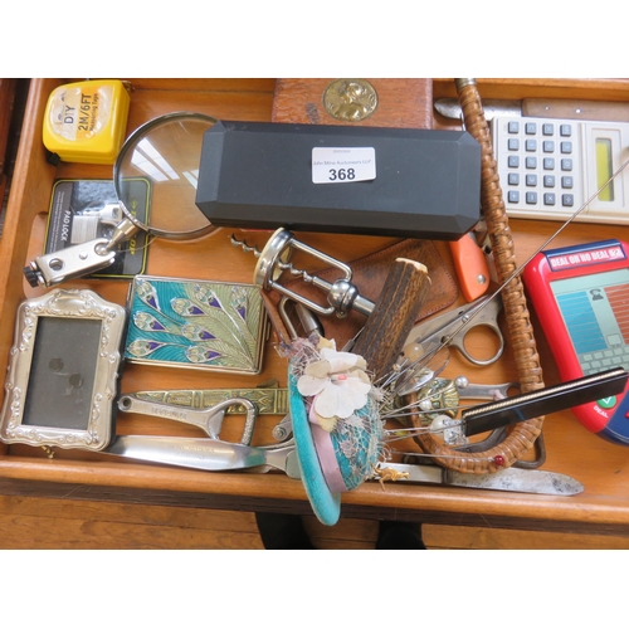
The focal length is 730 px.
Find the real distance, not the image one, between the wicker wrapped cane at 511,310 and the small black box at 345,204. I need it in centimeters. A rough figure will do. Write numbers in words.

Thirteen centimetres

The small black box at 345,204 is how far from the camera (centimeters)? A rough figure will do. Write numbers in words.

Forty-eight centimetres

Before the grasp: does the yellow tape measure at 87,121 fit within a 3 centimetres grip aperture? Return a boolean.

False

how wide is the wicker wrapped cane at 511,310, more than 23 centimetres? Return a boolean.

False

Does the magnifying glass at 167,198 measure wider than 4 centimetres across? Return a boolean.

True

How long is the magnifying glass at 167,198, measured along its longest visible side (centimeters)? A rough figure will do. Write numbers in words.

Seventeen centimetres

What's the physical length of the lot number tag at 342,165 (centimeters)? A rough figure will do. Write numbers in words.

Four centimetres

